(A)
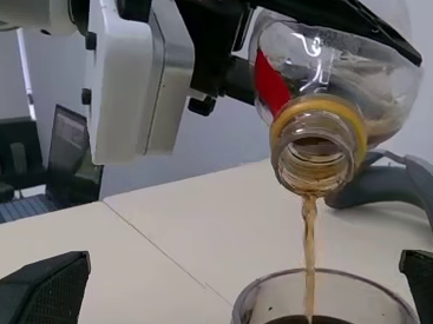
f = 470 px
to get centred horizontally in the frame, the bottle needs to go left.
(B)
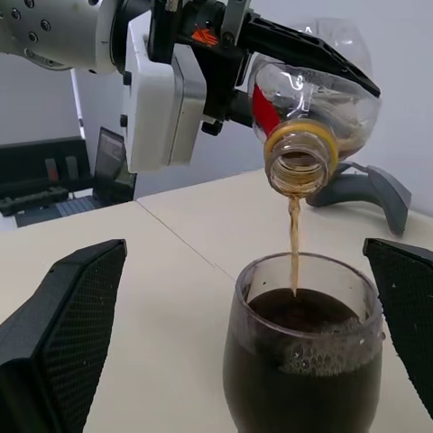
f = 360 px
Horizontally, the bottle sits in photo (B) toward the right.
